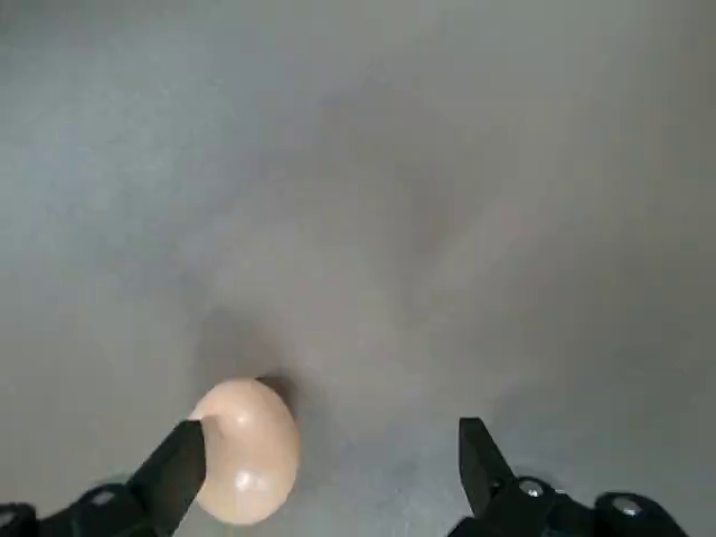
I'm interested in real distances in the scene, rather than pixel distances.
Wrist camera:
[request] how far apart the point at 191,293 and the point at 210,450
Roughly is fine. Spell it out.
[reply] three inches
[request] how far apart the point at 244,473 and the point at 460,72
Roughly is fine. Spell it out.
[reply] seven inches
[request] how far apart the point at 578,344 and the point at 46,470
Roughly is fine. Spell it out.
[reply] ten inches
[request] From where this photo was taken, how far away is the point at 210,450? Roughly is fine. Spell it out.
[reply] six inches
[request] Estimate depth: the point at 244,473. Roughly is fine. Spell it out.
[reply] six inches
[request] Estimate how far from the lens the point at 191,293 is. Roughly is fine. Spell it out.
[reply] seven inches
[request] The point at 460,72 — depth? Roughly is fine. Spell it out.
[reply] seven inches
